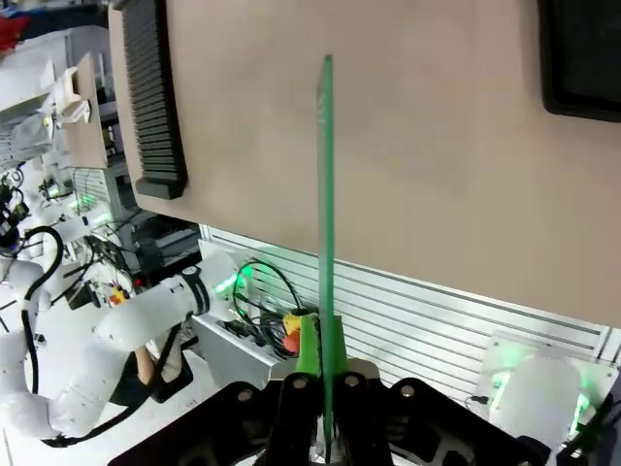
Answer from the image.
Depth reading at the shallow black tray at (582, 58) in centimetres? Roughly is fine. Say it as you would aloud. Answer: Nineteen centimetres.
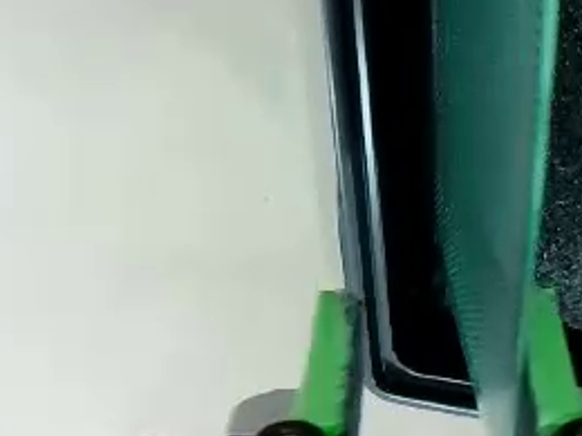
Depth reading at the green PCB at (498, 79) in centimetres? Roughly is fine. Say it as you would aloud. Answer: Thirteen centimetres.
